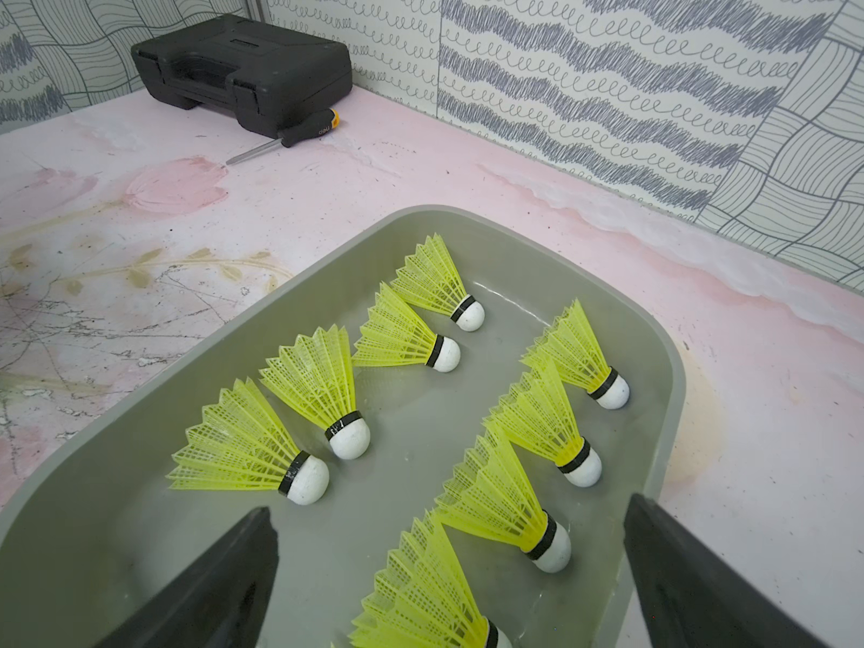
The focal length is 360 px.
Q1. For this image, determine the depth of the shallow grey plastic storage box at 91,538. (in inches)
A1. 7.7 in

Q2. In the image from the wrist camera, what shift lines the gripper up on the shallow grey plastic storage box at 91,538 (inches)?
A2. left 7.7 in, then down 3.9 in

